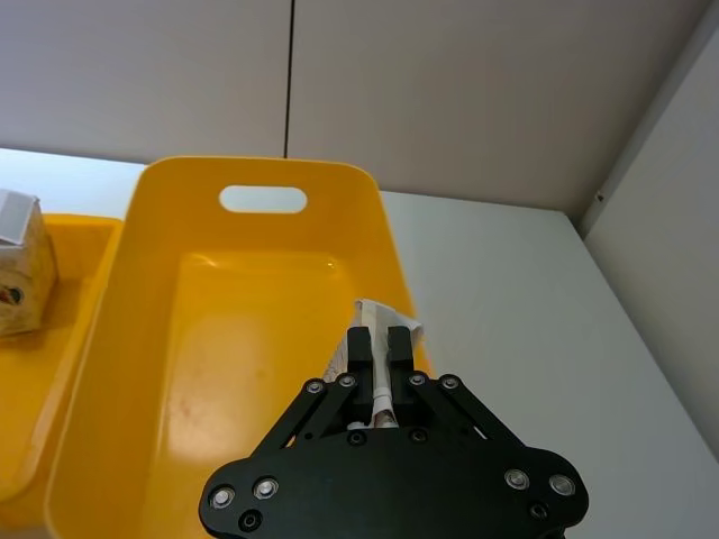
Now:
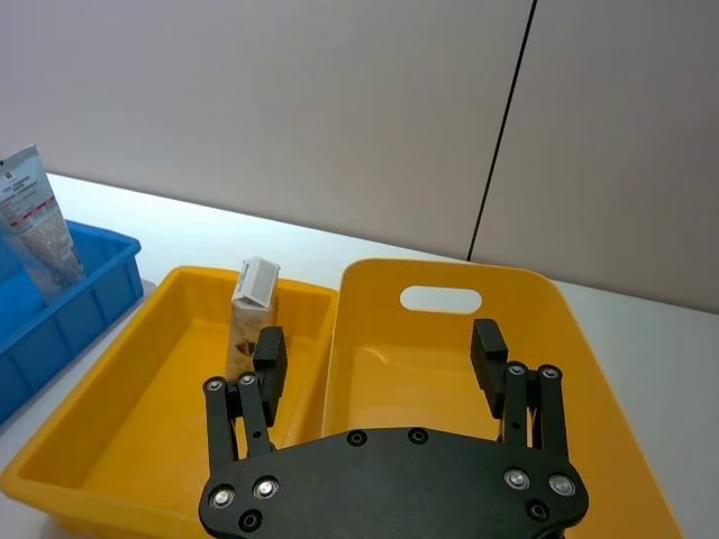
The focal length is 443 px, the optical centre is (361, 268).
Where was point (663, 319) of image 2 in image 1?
[459, 213]
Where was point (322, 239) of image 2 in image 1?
[116, 169]
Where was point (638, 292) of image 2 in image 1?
[438, 191]
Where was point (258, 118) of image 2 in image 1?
out of view
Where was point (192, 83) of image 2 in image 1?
out of view
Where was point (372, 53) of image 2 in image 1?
out of view
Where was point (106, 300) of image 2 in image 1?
out of view
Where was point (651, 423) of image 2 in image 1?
[444, 303]
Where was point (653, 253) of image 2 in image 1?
[444, 151]
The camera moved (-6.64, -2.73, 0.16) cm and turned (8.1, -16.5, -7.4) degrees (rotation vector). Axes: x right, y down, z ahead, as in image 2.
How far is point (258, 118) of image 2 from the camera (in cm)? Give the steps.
Match in image 1: out of view, so can't triangulate
Depth by eye ≈ 53.3 cm
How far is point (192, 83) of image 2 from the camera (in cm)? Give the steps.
Match in image 1: out of view, so can't triangulate
Depth by eye ≈ 52.9 cm
